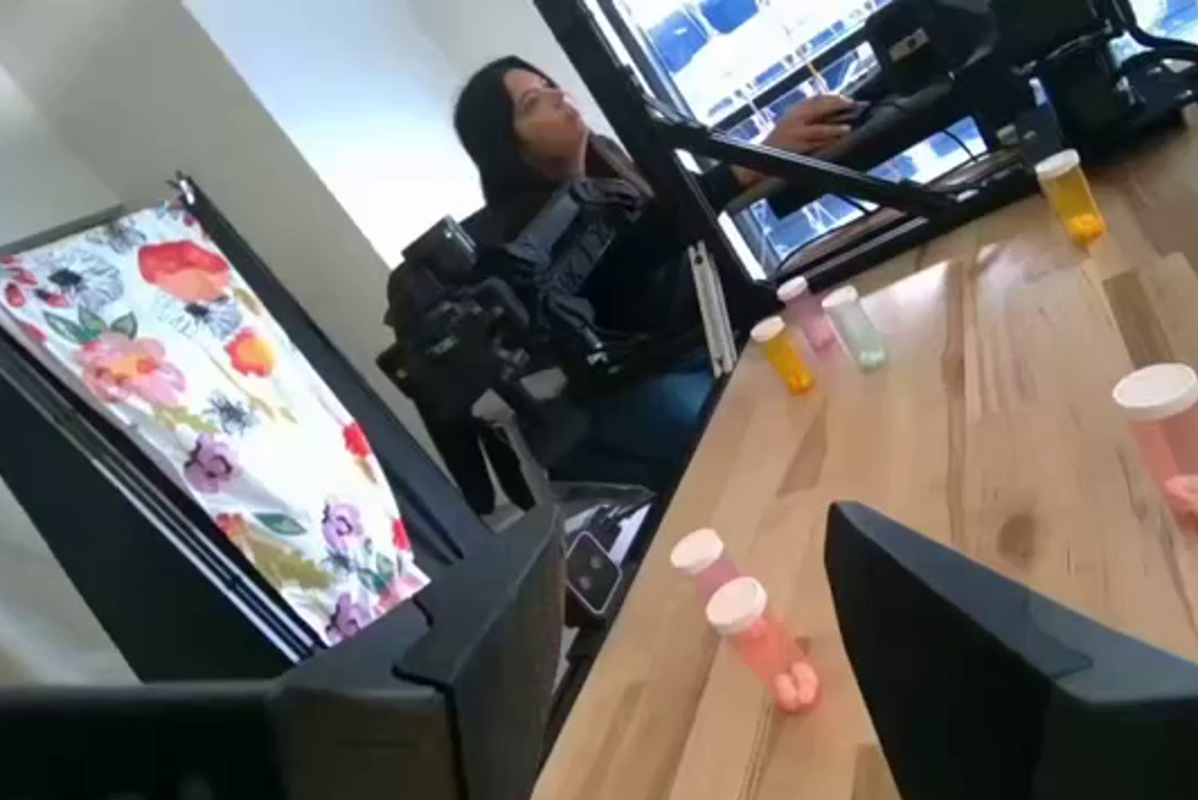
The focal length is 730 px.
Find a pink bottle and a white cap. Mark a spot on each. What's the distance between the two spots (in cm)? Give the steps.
Pink bottle: at (741, 618), depth ≈ 30.7 cm
White cap: at (1160, 390), depth ≈ 26.5 cm
Difference in the image plane ≈ 17.5 cm
Depth difference = 30.7 - 26.5 = 4.2 cm
Straight-line distance = √(difference in the image plane² + depth difference²) = √(17.5² + 4.2²) = 18.0 cm
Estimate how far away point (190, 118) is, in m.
2.816
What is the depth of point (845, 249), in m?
0.788
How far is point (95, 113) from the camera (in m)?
2.803
